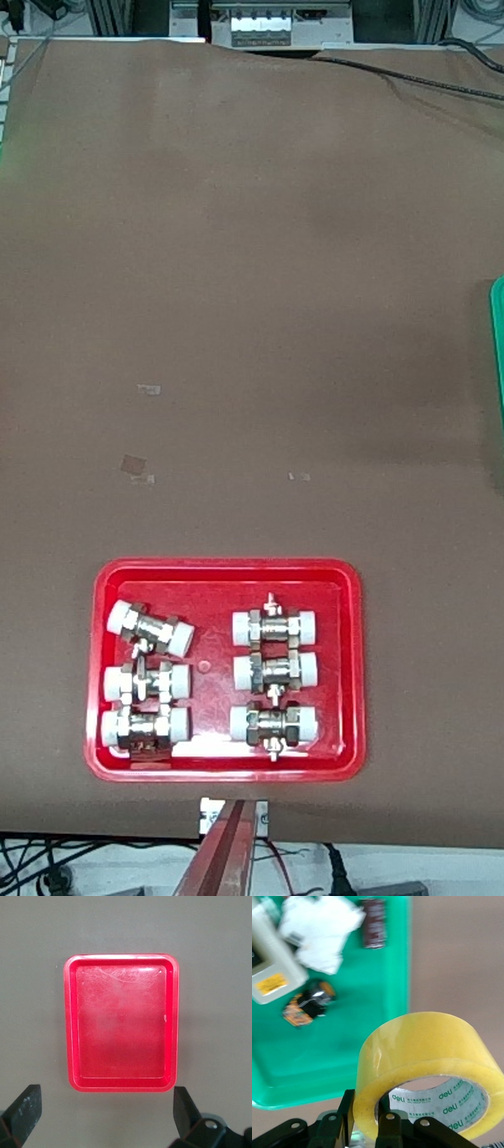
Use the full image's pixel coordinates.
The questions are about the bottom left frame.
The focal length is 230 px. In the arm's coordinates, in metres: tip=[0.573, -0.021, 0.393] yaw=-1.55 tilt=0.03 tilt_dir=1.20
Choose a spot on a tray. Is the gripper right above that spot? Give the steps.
Tray: pixel (120, 1022)
Going straight down, the gripper lands at: (123, 1016)
Offset right in the picture ≈ -0.007 m
Offset up in the picture ≈ -0.016 m
Picture right, in the arm's axes = (cos(yaw), sin(yaw)) = (cos(-1.55), sin(-1.55)) = (0.021, -1.000)
Picture up, in the arm's axes = (-sin(yaw), cos(yaw)) = (1.000, 0.021)
Move = offset right * picture right + offset up * picture up = -0.007 * (0.021, -1.000) + (-0.016) * (1.000, 0.021) = (-0.016, 0.007) m
Target = tip + move = (0.573, -0.021) + (-0.016, 0.007) = (0.557, -0.014) m
Length of the move = sqrt((-0.016)^2 + 0.007^2) = 0.017 m
Lined up (within 0.02 m)? 0.017 < 0.02, so yes
